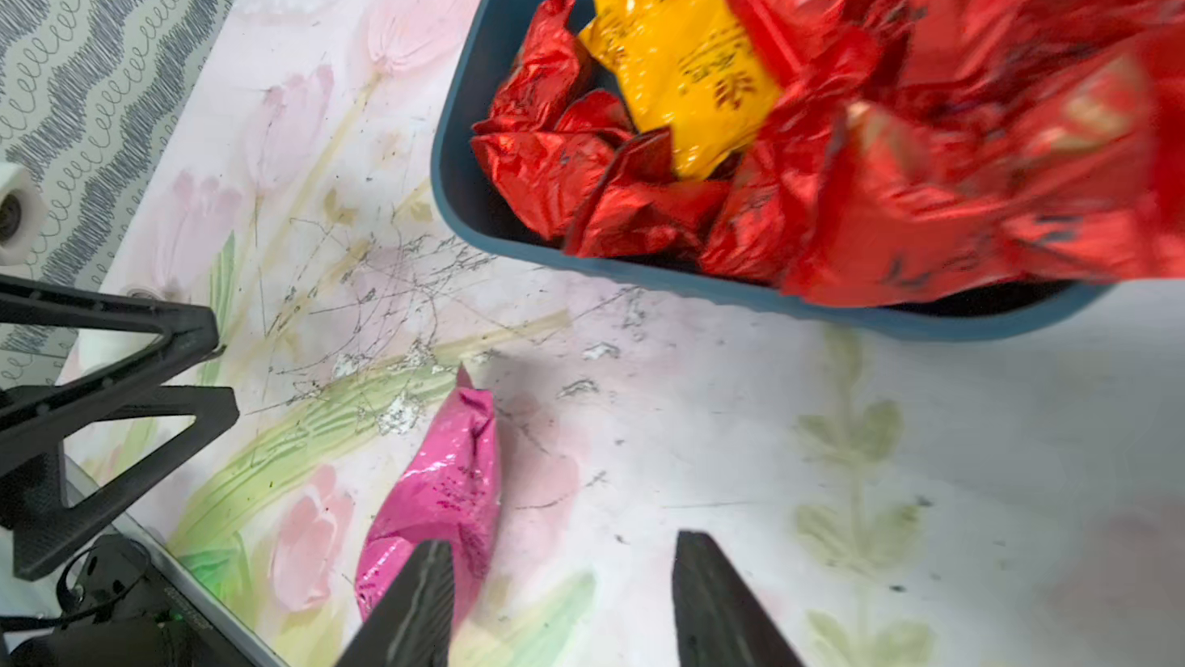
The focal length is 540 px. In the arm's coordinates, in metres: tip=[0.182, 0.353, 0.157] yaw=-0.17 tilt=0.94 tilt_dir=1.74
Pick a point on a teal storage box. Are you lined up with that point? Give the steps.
Teal storage box: pixel (458, 118)
Spot straight below the gripper: (710, 533)
Error right in the picture ≈ -0.087 m
Error up in the picture ≈ 0.165 m
Picture right, in the arm's axes = (cos(yaw), sin(yaw)) = (cos(-0.17), sin(-0.17)) = (0.986, -0.169)
Picture up, in the arm's axes = (-sin(yaw), cos(yaw)) = (0.169, 0.986)
Move = error right · picture right + error up · picture up = -0.087 · (0.986, -0.169) + 0.165 · (0.169, 0.986) = (-0.058, 0.177) m
Target = tip + move = (0.182, 0.353) + (-0.058, 0.177) = (0.124, 0.530) m
Distance to move = √((-0.058)² + 0.177²) = 0.186 m
Lined up (within 0.02 m)? 0.186 ≥ 0.02, so no
